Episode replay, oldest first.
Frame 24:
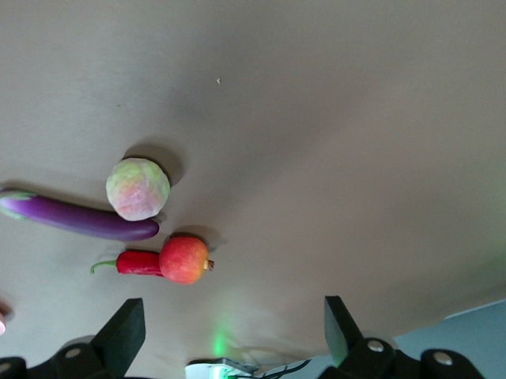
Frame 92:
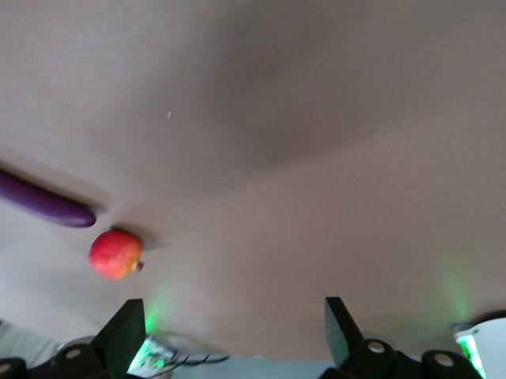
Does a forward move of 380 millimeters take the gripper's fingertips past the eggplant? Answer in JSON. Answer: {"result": true}
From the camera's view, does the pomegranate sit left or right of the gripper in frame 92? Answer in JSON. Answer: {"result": "left"}
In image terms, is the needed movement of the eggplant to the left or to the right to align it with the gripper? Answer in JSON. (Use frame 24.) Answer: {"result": "right"}
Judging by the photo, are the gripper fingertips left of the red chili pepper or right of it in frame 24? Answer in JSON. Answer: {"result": "right"}
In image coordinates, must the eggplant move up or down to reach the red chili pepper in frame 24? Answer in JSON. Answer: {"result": "down"}
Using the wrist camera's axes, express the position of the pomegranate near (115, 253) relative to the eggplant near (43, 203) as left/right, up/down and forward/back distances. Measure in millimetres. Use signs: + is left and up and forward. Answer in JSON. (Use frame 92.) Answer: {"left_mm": -89, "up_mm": -79, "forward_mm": 37}
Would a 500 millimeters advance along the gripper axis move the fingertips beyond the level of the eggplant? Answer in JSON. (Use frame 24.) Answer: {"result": true}
